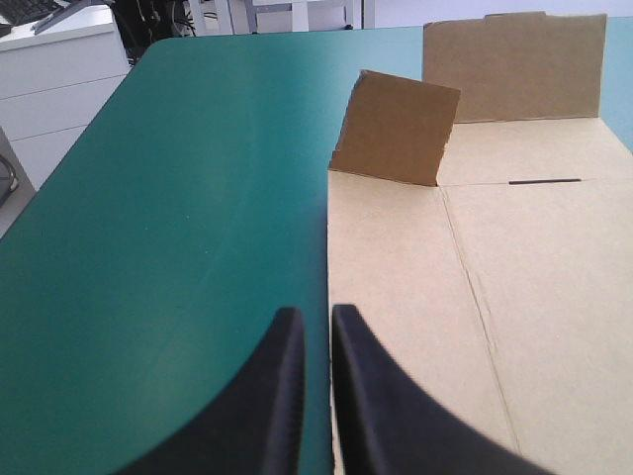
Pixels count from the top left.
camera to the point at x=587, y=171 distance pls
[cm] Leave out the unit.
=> 43.1
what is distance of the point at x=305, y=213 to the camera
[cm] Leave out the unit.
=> 41.2
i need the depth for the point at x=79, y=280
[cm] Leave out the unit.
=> 36.9
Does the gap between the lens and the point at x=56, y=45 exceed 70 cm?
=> yes
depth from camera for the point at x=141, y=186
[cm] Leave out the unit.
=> 45.7
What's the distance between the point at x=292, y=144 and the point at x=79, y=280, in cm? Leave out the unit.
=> 23.3
